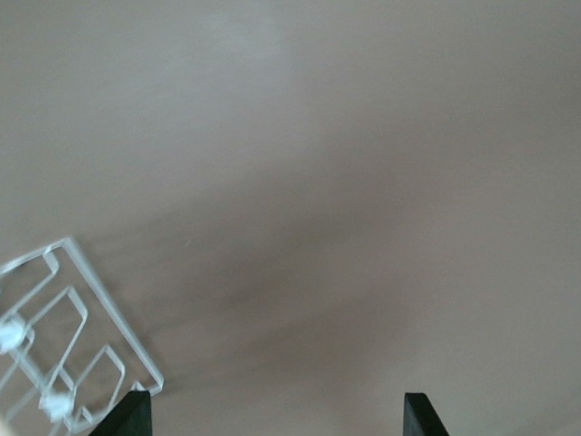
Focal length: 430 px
Answer this for the image: pixel (165, 129) closer to the camera than pixel (257, 373)?
yes
What's the depth to pixel (512, 204)? Answer in inches.
21.9 inches
Work out how far pixel (301, 182) is from the camera's viewpoint. Answer in inches.
20.4 inches
Depth check: is pixel (28, 117) in front of pixel (529, 160) from the camera's point of view?
yes
What distance is pixel (580, 110) from the camera at? Answer in inches.
21.0 inches
I'm wondering how far pixel (580, 110) is from pixel (257, 373). Answer in inches.
21.5 inches
Measure how far pixel (512, 204) and pixel (28, 117) are from each other. Answer in inches.
23.1 inches
Between pixel (529, 160) and pixel (301, 182), what's the distance? Answer in inches.
11.8 inches
